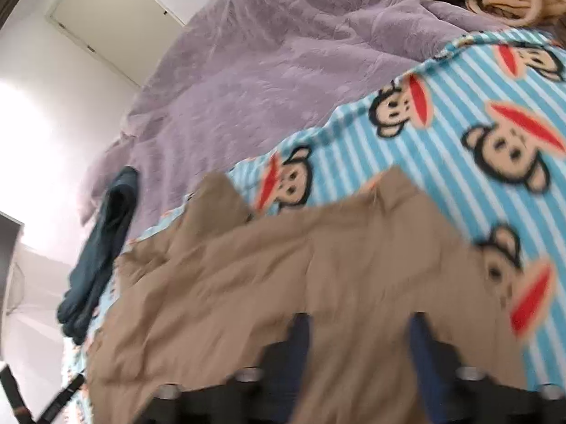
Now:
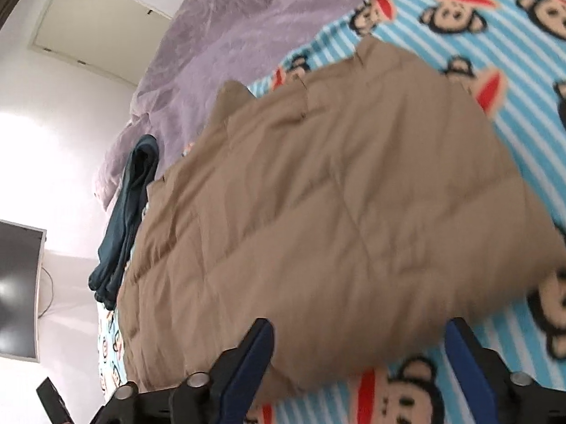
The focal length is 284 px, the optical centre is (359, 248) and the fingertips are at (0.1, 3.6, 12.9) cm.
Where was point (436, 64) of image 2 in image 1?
[474, 226]
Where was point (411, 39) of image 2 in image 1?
[447, 168]
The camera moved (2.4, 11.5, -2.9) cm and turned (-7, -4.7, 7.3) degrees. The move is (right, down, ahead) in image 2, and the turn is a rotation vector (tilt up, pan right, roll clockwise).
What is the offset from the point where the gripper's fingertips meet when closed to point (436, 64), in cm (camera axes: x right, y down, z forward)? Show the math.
Match in image 1: (474, 226)
Lens distortion: too large to triangulate
Estimated depth ≈ 20.3 cm
Right of the camera ≈ 6.7 cm
Down from the camera ≈ -16.1 cm
From the fingertips = (right, down, depth) − fingertips = (6.7, -16.1, 20.3) − (0.1, 3.6, 12.9) = (6.6, -19.7, 7.4) cm
Would the fingertips close on that exact spot? no
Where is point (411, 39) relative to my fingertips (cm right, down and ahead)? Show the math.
Match in image 1: (447, 168)
Lens distortion: too large to triangulate
Estimated depth ≈ 22.3 cm
Right of the camera ≈ 5.2 cm
Down from the camera ≈ -21.0 cm
From the fingertips = (right, down, depth) − fingertips = (5.2, -21.0, 22.3) − (0.1, 3.6, 12.9) = (5.1, -24.6, 9.4) cm
Would the fingertips close on that exact spot? no
